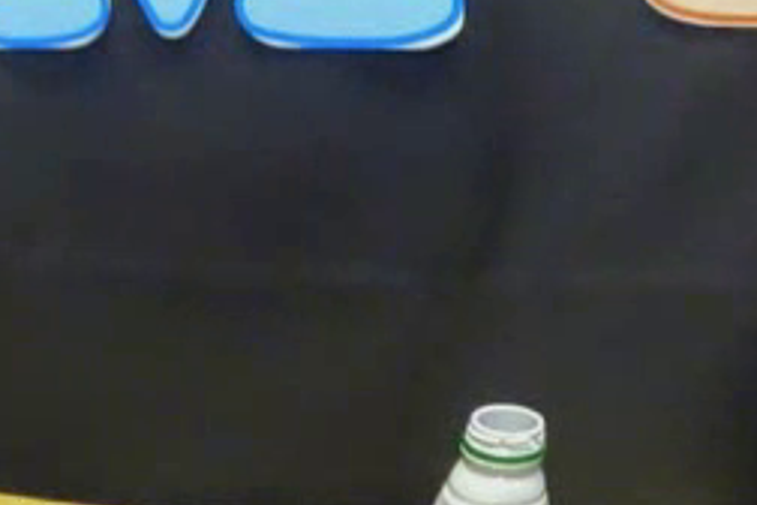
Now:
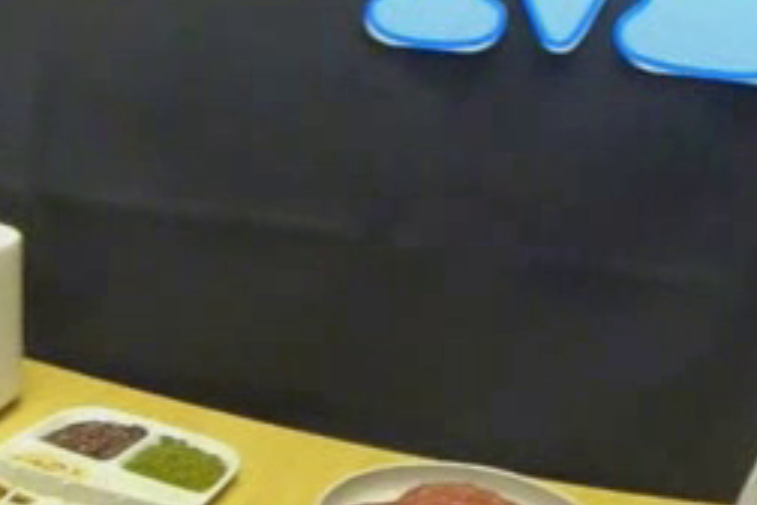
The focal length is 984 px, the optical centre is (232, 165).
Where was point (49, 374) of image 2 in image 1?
out of view
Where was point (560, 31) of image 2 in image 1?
[172, 12]
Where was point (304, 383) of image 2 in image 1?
out of view
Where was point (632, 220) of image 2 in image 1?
[279, 221]
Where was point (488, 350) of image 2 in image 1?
[140, 382]
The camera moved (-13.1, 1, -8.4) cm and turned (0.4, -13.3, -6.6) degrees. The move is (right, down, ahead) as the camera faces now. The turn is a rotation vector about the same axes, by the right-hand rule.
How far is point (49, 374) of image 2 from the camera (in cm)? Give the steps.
In image 1: out of view, so can't triangulate
Depth by eye ≈ 85.7 cm
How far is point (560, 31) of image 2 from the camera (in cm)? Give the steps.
In image 1: (172, 12)
Lens distortion: too large to triangulate
Depth by eye ≈ 71.5 cm
